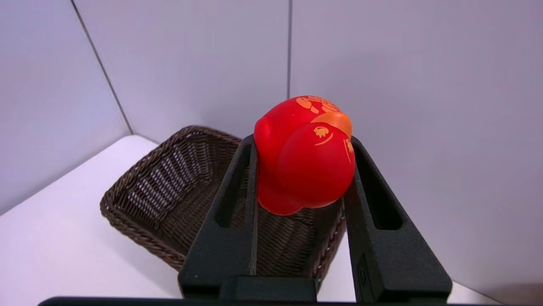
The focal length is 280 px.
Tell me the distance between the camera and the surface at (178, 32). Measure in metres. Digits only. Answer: 0.369
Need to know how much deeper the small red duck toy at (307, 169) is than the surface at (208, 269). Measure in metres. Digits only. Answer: 0.026
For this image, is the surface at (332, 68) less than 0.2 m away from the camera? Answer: no
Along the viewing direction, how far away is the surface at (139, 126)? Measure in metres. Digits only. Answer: 0.597
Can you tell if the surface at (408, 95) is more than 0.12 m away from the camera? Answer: yes
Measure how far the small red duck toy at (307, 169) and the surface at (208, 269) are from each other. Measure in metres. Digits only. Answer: 0.044
